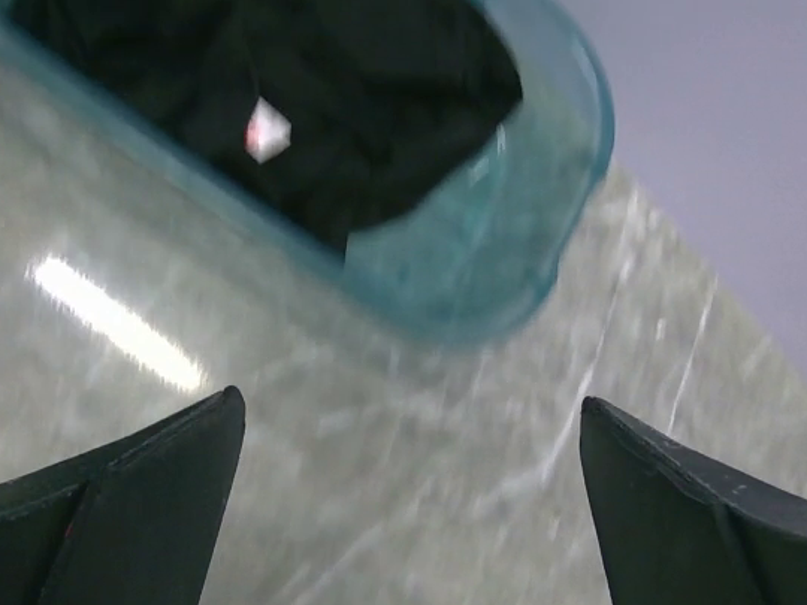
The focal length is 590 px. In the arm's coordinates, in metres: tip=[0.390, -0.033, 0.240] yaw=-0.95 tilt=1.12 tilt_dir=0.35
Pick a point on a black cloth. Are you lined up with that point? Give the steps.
Black cloth: pixel (393, 79)
Spot straight below the gripper: (239, 424)
Error right in the image ≈ 0.076 m
Error up in the image ≈ 0.225 m
Image right, in the arm's axes = (cos(yaw), sin(yaw)) = (cos(-0.95), sin(-0.95)) = (0.582, -0.813)
Image up, in the arm's axes = (-sin(yaw), cos(yaw)) = (0.813, 0.582)
Move = error right × image right + error up × image up = 0.076 × (0.582, -0.813) + 0.225 × (0.813, 0.582) = (0.227, 0.069) m
New position = tip + move = (0.390, -0.033) + (0.227, 0.069) = (0.617, 0.036) m
Length of the move = √(0.227² + 0.069²) = 0.237 m
Lined up (within 0.02 m)? 0.237 ≥ 0.02, so no
